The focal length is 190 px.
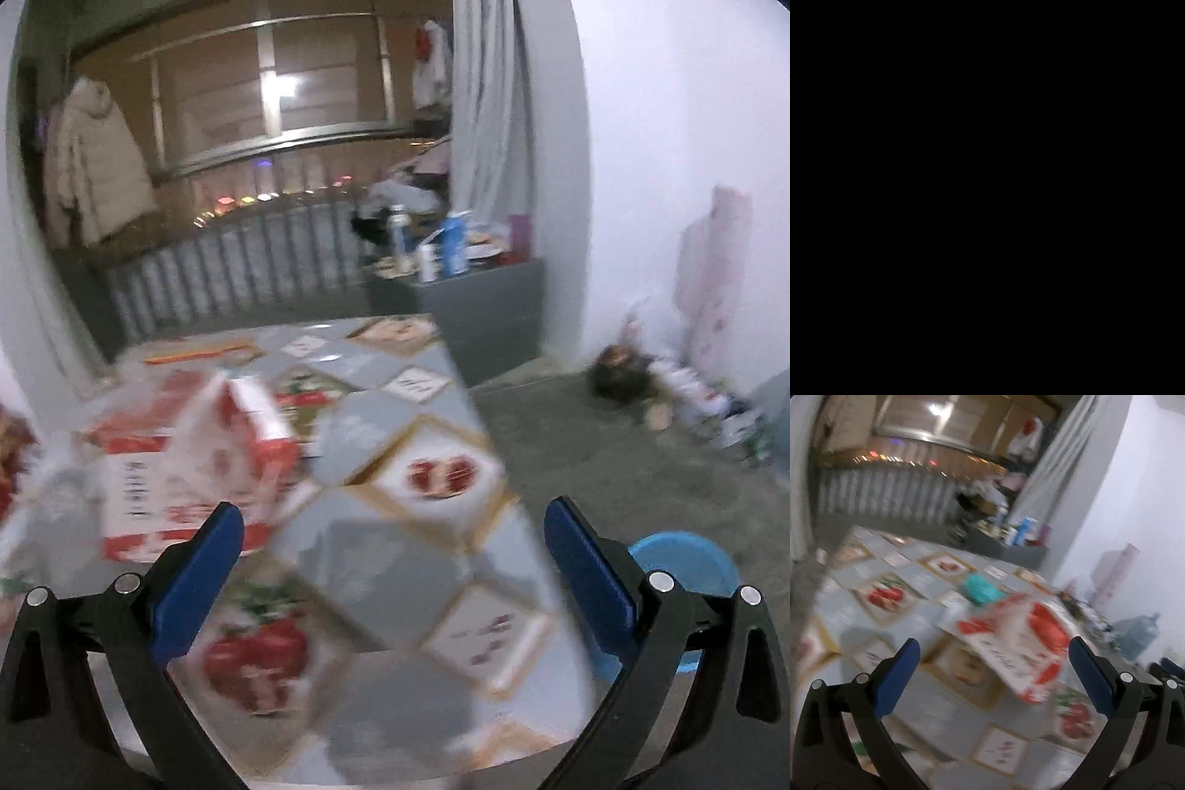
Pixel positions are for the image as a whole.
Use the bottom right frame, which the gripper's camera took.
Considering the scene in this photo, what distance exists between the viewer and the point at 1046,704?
0.256m

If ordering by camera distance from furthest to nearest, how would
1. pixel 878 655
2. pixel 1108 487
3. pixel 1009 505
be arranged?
1. pixel 1009 505
2. pixel 1108 487
3. pixel 878 655

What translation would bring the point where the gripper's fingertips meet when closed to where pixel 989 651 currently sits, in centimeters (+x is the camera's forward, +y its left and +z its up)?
(12.3, 0.3, -5.2)

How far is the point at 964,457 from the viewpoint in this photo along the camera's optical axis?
1.827 meters

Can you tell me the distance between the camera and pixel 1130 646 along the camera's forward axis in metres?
1.180

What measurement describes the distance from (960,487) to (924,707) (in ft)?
7.851

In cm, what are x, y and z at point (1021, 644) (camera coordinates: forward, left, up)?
(30.1, -5.6, -8.7)

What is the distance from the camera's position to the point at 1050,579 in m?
1.527

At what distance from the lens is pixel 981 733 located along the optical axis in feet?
0.637

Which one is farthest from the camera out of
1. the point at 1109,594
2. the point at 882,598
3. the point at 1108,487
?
the point at 1109,594

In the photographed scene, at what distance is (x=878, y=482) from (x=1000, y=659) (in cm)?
230.9

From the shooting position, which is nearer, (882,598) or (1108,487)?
(882,598)

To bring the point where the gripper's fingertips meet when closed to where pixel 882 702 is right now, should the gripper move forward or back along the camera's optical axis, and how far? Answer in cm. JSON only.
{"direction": "back", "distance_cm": 7.0}

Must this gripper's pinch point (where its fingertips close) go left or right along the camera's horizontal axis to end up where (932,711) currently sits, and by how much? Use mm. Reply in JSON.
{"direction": "left", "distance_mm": 78}

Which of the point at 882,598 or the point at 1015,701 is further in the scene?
the point at 882,598

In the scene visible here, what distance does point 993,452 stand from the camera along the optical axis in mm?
1995

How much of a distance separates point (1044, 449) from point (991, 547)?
4.270 feet

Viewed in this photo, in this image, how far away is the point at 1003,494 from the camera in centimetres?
156.6

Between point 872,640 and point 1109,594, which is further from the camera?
point 1109,594

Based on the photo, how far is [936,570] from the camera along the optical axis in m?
0.470

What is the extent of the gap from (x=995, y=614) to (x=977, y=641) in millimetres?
66

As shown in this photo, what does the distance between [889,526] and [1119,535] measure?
7.817 ft

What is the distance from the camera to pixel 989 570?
56.5 cm

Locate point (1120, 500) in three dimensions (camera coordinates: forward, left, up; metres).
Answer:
(1.196, -1.173, 0.814)

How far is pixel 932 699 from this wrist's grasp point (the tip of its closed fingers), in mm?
160

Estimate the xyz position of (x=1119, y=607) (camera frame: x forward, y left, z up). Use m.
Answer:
(1.447, -1.247, -0.151)

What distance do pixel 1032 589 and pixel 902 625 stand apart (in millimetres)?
393
